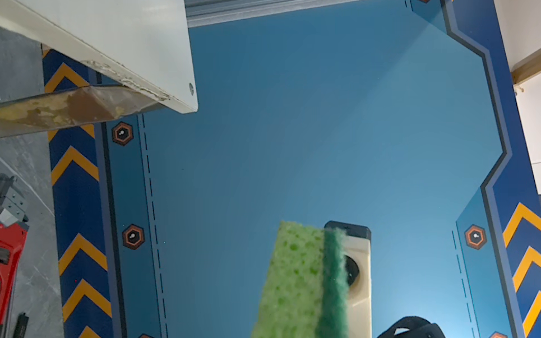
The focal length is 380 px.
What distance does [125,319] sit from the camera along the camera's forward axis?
775mm

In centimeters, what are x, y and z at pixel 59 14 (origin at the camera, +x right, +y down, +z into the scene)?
(-8.9, -6.2, 16.9)

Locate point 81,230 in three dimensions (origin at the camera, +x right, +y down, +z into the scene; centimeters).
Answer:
(-36.9, 11.0, 79.4)

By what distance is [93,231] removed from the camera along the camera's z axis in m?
0.793

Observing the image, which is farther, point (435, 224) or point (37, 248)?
point (435, 224)

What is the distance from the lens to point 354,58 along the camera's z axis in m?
0.780

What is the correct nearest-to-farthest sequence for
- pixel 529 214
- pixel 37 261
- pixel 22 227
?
1. pixel 22 227
2. pixel 37 261
3. pixel 529 214

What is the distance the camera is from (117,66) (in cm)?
22.6

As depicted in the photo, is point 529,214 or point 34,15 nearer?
point 34,15

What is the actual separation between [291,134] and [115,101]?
1.449 feet

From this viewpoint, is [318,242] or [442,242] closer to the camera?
[318,242]

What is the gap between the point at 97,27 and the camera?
20.3 cm

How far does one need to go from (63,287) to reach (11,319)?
0.627ft

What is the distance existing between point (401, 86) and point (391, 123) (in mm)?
77

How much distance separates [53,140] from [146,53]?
643mm

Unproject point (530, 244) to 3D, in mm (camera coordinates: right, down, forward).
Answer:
(526, 141, 718)

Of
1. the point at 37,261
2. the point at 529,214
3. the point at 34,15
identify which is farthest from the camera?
the point at 529,214

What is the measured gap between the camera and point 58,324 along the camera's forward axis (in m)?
0.697

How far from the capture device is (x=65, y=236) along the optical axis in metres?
0.795

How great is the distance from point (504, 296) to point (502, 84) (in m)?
0.406

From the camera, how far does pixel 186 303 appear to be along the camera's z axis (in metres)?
0.771

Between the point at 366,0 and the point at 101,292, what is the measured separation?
2.552 feet

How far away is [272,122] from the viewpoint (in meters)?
0.784
